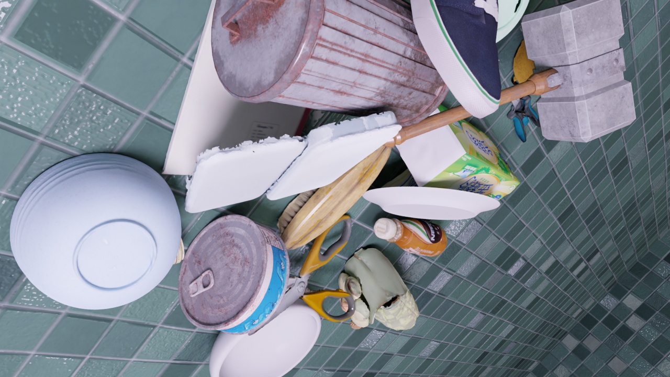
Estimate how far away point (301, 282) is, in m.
0.665
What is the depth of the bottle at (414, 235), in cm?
79.8
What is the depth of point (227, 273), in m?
0.529
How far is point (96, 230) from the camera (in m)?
0.402
